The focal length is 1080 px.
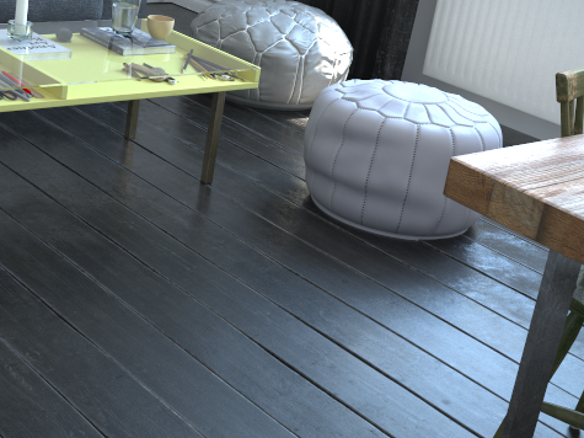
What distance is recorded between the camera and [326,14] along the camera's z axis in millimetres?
4929

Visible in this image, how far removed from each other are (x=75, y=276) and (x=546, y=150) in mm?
1324

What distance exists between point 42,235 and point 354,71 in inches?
90.8

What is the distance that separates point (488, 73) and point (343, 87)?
1.34m

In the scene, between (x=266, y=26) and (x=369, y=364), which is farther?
(x=266, y=26)

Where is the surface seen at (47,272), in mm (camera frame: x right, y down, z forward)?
(-609, 133, 2674)

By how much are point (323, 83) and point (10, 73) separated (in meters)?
7.35

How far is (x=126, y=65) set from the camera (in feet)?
36.5

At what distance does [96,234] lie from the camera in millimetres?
2934

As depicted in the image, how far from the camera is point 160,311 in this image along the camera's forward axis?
259cm

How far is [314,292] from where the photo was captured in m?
2.83

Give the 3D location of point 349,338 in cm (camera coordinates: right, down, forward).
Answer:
(14, 28, 263)

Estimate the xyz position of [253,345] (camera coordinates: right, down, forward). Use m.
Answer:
(-0.09, 0.29, 2.52)

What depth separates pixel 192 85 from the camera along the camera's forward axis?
3.15m

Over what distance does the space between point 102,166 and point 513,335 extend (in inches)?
54.6

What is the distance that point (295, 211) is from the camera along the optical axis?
11.0ft

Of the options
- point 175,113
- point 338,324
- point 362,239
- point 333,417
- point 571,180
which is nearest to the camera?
point 571,180

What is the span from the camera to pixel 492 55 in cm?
452

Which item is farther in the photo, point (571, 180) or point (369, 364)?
point (369, 364)

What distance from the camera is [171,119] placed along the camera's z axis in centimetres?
397

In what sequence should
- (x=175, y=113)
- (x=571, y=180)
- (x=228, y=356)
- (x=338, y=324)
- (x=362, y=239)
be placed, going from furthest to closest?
1. (x=175, y=113)
2. (x=362, y=239)
3. (x=338, y=324)
4. (x=228, y=356)
5. (x=571, y=180)

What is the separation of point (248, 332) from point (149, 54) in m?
9.08

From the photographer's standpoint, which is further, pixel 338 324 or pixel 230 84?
pixel 230 84
